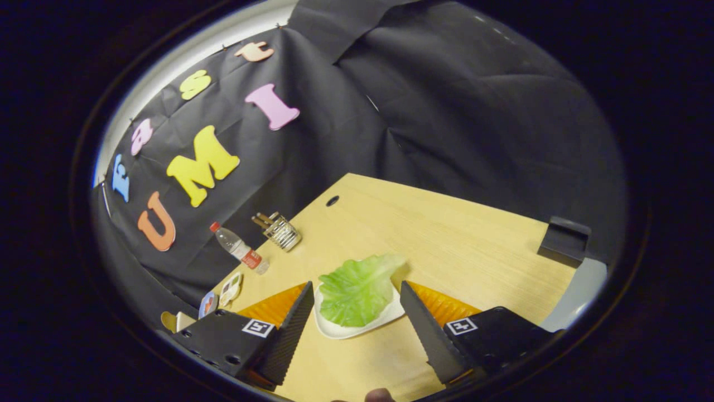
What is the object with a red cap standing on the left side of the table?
It is a clear plastic bottle with a red label.
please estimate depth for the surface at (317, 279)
It's roughly 313 millimeters from the lens.
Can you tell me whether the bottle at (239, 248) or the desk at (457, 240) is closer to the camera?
Looks like the desk.
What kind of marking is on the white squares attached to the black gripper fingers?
black-and-white fiducial tag pattern
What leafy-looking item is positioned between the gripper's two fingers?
a green lettuce leaf
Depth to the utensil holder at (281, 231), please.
The camera is 468 millimeters from the utensil holder at (281, 231).
